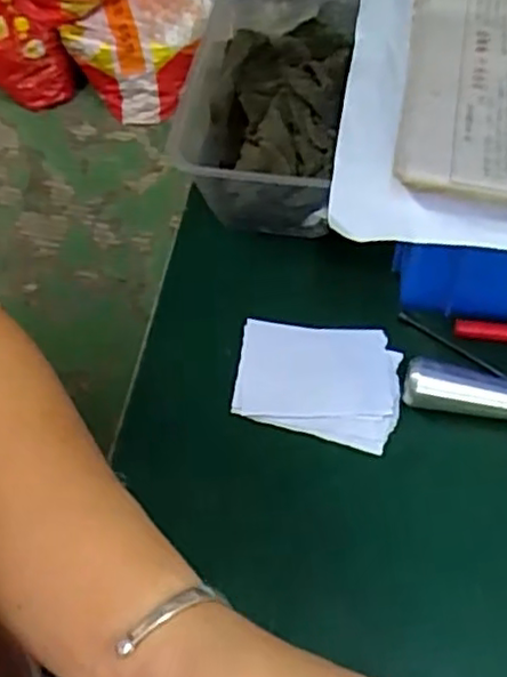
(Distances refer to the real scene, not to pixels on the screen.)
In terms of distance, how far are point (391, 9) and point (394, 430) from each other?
0.216 metres

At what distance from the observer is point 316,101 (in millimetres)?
423

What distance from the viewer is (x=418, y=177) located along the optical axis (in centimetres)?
30.5

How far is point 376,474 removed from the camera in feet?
1.138

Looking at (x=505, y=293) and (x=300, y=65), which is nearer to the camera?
(x=505, y=293)

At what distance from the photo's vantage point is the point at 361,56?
37.3 centimetres

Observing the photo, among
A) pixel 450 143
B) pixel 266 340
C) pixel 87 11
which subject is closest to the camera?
pixel 450 143

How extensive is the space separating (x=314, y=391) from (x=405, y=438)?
0.049 metres

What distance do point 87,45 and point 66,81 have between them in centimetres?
9.5

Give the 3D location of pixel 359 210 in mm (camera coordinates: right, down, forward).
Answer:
(44, -54, 320)

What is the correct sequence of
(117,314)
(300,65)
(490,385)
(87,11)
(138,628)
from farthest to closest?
(87,11)
(117,314)
(300,65)
(490,385)
(138,628)

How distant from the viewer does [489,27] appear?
1.206 feet

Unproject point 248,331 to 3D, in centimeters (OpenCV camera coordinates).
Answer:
(-0.3, -0.3, 39.2)

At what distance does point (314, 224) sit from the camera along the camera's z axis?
419 mm

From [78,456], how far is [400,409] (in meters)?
0.165

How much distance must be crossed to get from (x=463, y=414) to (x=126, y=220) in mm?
1235

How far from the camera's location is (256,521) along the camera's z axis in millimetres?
326

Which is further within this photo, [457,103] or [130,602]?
[457,103]

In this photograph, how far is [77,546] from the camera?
0.796 feet

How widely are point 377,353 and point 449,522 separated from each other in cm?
9.2

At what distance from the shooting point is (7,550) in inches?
9.87

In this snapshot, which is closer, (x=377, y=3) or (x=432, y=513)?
(x=432, y=513)

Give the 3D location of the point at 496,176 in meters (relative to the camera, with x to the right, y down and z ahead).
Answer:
(0.096, -0.064, 0.303)
